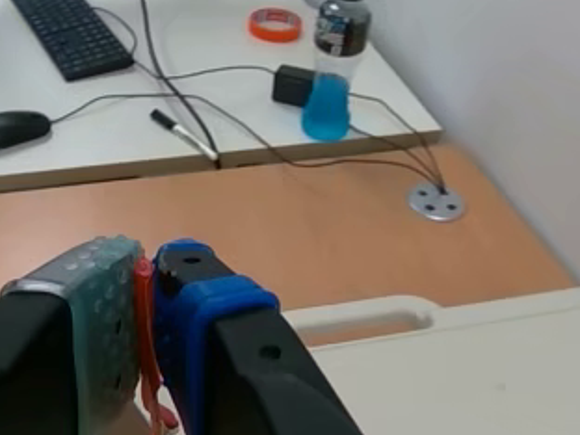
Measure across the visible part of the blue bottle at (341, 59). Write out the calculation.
True size ≈ 5.9 cm
Edge pixels: (316, 54), (360, 63)
Apparent size = √((360 - 316)² + (63 - 54)²) = 45 px
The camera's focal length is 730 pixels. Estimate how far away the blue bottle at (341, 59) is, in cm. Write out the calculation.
Depth = focal length · true size / apparent size = 730 · 5.9 / 45 = 95.7 cm
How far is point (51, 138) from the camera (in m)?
0.995
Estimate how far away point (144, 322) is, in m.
0.125
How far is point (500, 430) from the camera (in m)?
0.450
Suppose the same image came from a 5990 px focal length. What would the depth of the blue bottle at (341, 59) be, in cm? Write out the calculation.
Depth = focal length · true size / apparent size = 5990 · 5.9 / 45 = 785.4 cm
